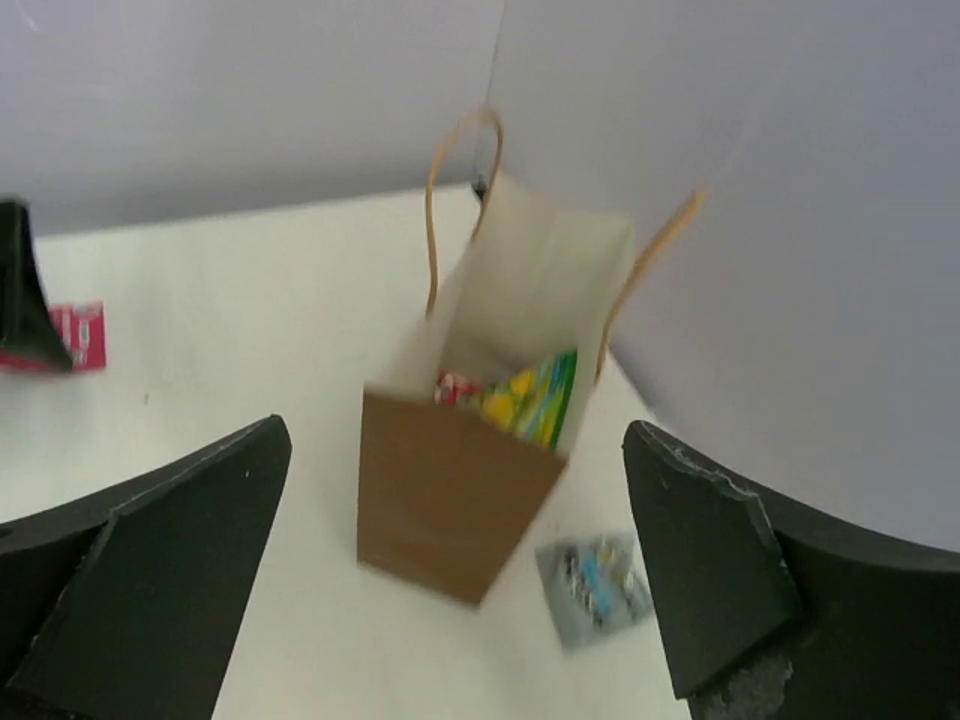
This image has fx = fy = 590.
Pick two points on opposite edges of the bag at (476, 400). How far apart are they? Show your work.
Real size ≈ 31.6 cm
Edges: (403, 578), (557, 205)
Size in pixels = √((557 - 403)² + (578 - 205)²) = 404 px
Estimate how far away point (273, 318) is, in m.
0.646
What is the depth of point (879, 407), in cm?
43.8
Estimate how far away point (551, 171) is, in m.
0.741
